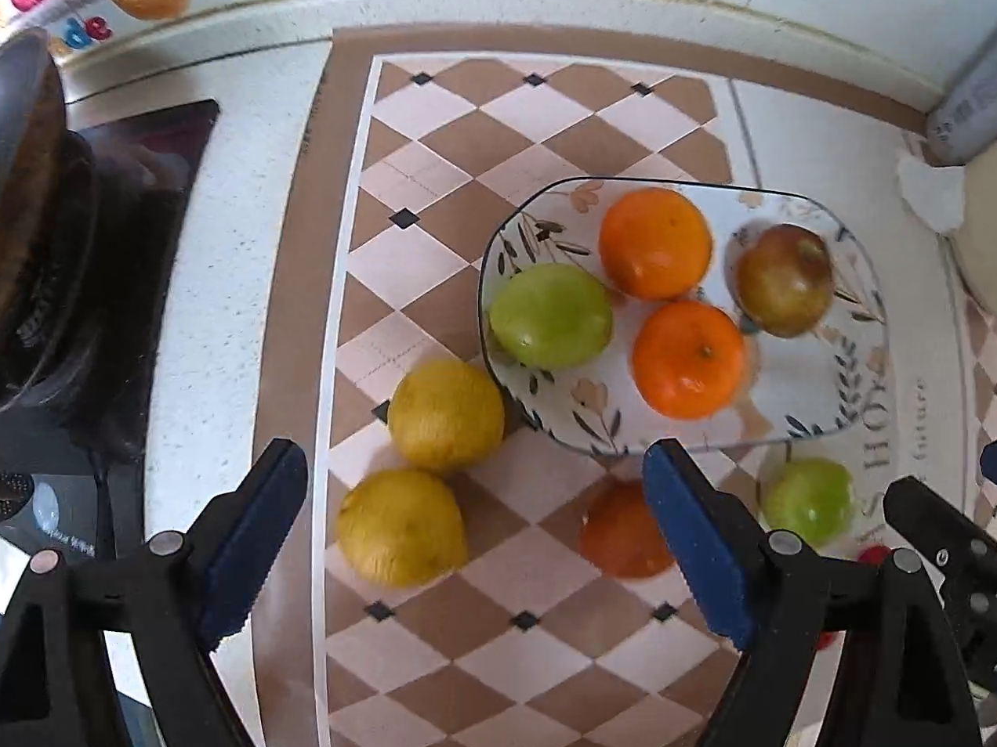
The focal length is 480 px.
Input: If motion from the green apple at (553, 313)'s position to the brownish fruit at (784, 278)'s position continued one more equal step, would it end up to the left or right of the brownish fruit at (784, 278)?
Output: Right
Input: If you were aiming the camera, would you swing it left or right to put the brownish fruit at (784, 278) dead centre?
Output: Right
